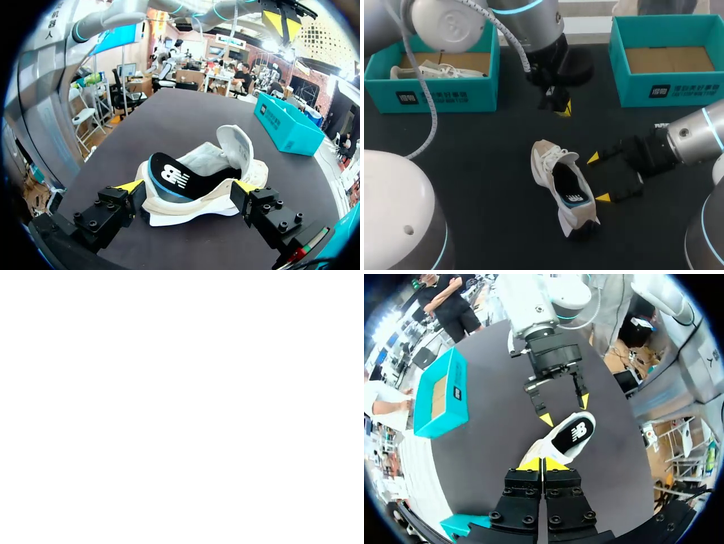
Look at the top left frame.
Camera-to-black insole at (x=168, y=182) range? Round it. About 15 cm.
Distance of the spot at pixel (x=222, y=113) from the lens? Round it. Close to 57 cm.
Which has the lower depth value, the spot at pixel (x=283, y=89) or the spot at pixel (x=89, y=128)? The spot at pixel (x=89, y=128) is nearer.
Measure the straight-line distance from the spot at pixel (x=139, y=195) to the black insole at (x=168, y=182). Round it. roughly 6 cm
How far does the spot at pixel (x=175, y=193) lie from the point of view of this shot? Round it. Depth: 14 cm.
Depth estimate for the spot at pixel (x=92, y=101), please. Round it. Looks like 145 cm.
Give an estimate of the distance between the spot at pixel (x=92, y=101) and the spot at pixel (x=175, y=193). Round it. About 198 cm apart.
